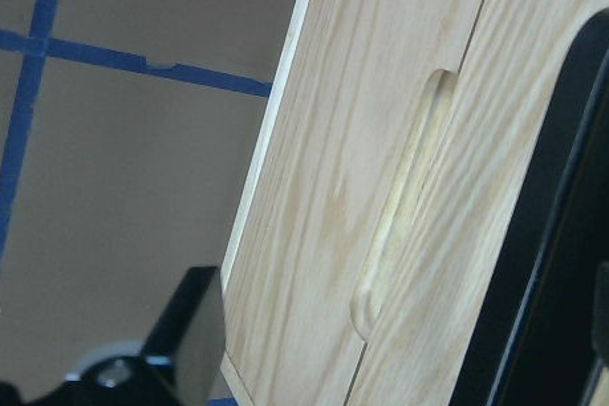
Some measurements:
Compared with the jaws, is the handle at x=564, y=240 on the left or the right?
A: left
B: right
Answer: B
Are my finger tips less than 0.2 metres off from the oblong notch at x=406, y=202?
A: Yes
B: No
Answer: A
